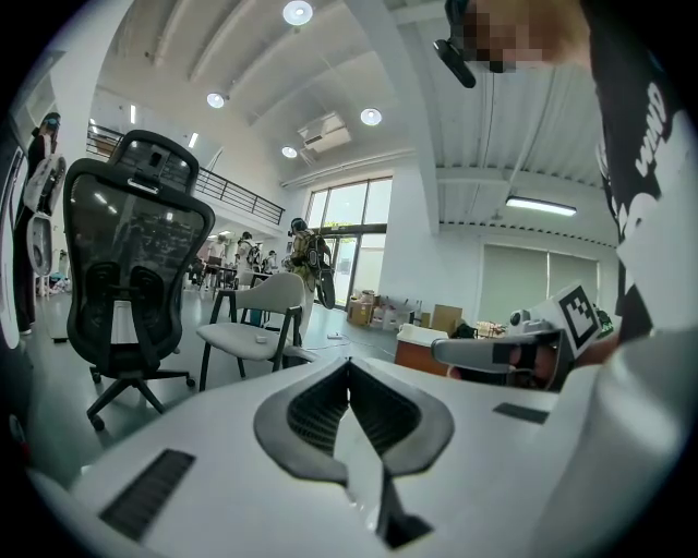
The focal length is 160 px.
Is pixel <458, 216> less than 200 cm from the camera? No
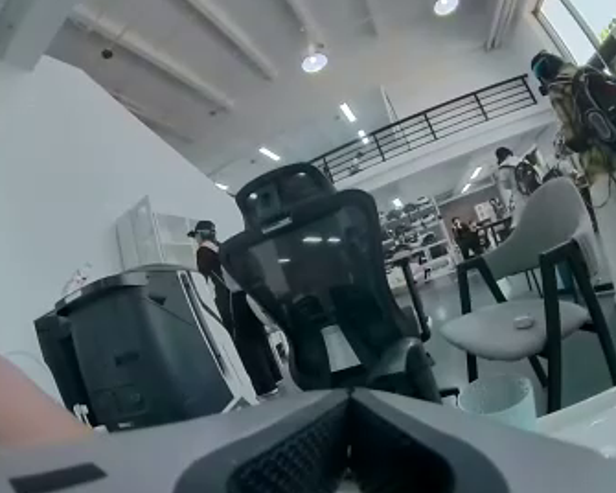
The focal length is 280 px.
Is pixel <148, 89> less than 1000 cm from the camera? Yes
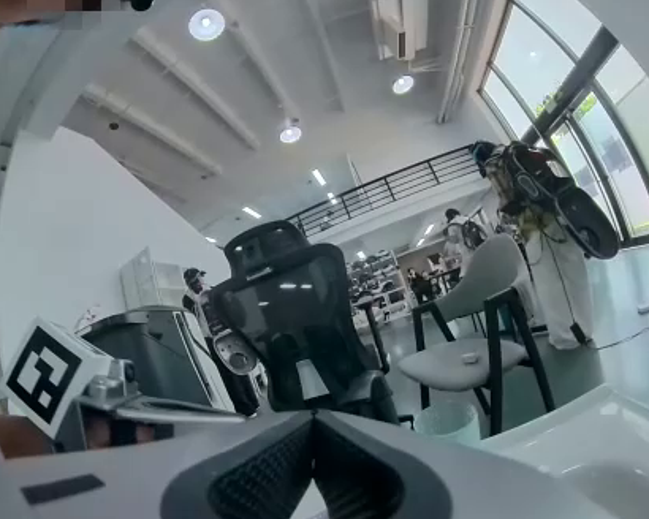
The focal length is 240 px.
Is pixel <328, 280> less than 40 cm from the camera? No
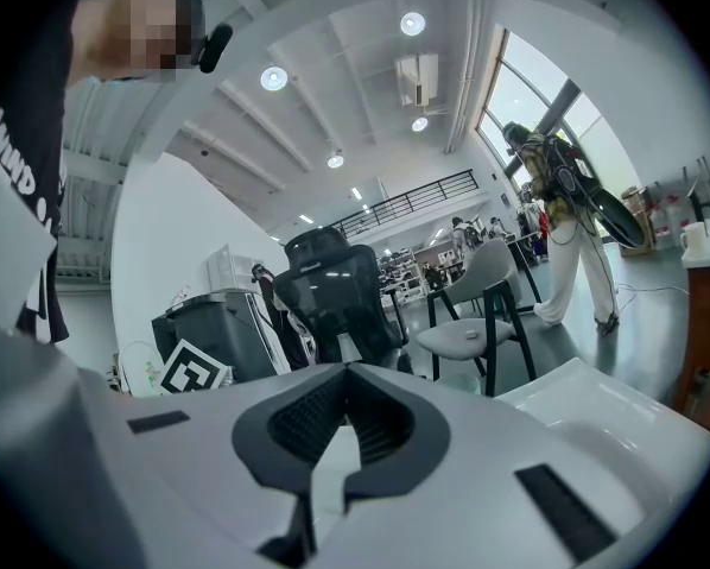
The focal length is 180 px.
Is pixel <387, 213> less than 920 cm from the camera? Yes
